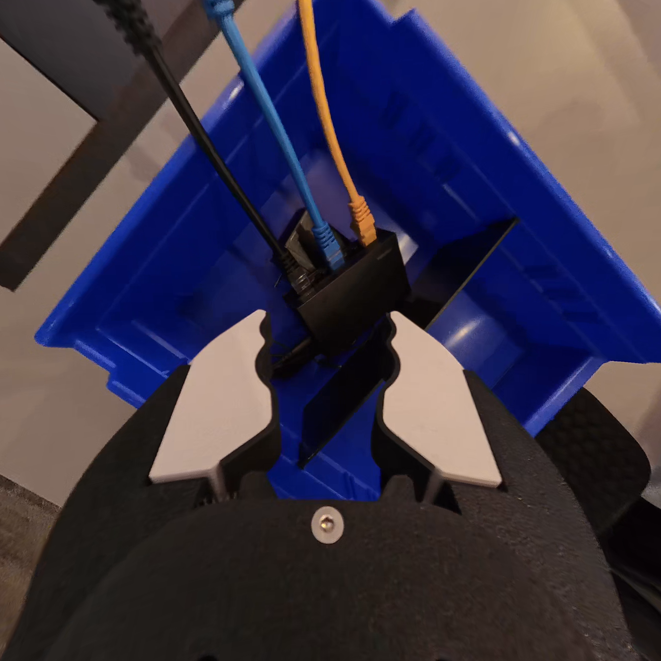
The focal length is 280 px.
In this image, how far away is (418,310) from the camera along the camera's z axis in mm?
186

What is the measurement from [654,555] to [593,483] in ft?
1.16

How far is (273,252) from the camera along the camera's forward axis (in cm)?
15.6

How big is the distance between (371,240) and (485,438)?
14.4 cm

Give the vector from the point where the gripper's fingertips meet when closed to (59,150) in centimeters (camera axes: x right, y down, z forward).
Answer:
(-19.1, -11.9, 5.2)

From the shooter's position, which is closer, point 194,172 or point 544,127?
point 194,172

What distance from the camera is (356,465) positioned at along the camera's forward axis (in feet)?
0.75

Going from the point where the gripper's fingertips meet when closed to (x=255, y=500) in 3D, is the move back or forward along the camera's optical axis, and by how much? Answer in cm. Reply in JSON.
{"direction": "back", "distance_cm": 8.9}

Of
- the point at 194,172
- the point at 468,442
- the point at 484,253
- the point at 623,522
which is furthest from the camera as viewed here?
the point at 623,522

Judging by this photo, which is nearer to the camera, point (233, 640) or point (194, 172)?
point (233, 640)

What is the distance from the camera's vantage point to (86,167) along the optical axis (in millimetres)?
200

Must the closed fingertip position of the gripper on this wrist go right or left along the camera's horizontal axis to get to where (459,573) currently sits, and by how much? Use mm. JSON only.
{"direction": "right", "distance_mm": 21}

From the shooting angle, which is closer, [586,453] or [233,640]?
[233,640]

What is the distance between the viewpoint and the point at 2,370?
0.21 metres

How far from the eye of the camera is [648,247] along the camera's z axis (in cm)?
26.0

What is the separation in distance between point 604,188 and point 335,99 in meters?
0.25

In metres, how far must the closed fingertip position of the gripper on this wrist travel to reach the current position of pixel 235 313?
0.11

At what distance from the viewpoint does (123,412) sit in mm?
229

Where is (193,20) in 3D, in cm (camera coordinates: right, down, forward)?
(-9.5, -21.6, 19.3)

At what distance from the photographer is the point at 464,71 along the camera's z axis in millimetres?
123

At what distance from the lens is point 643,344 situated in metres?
0.18

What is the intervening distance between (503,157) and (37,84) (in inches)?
11.88

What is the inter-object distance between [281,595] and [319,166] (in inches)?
9.53

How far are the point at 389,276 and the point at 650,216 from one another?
0.27 meters

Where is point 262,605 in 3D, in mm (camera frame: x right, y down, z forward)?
(-10, 40, 41)

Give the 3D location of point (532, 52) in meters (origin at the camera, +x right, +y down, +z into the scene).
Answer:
(0.161, -0.222, 0.221)

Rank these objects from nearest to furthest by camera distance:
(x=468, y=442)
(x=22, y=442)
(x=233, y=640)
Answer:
(x=233, y=640)
(x=468, y=442)
(x=22, y=442)
